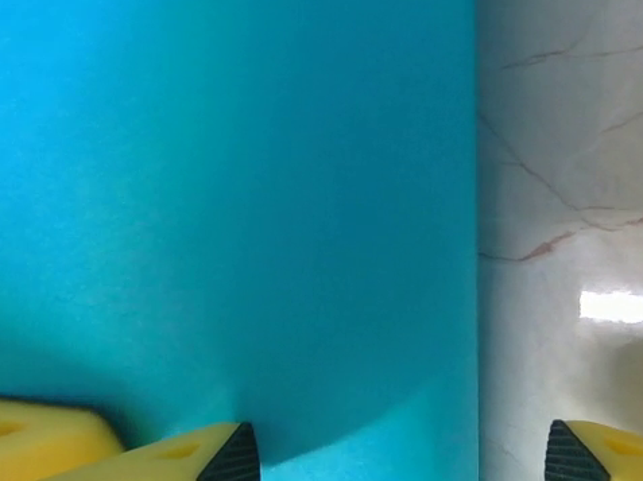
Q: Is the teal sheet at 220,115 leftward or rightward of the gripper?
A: Left!
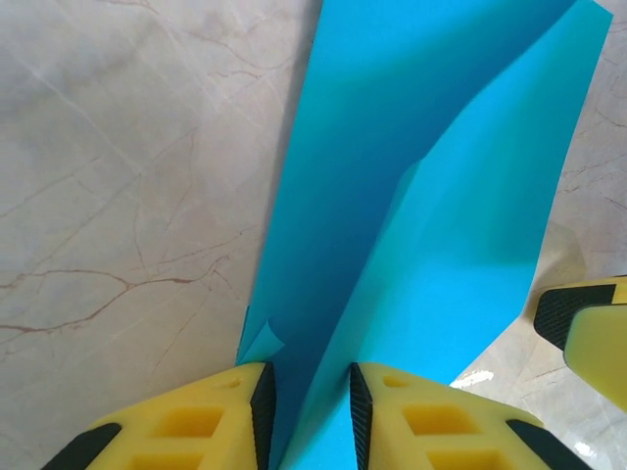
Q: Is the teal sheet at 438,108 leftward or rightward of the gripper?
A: Right!
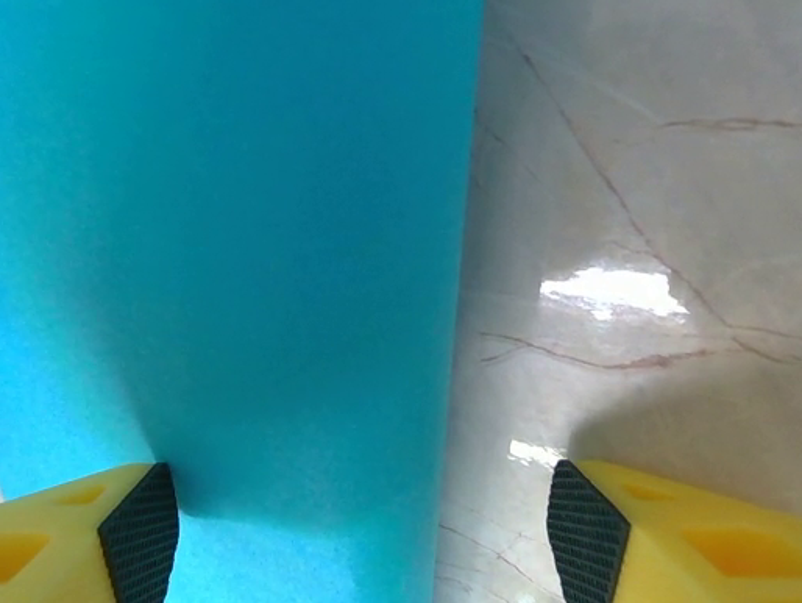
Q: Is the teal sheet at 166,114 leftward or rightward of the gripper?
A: Left!
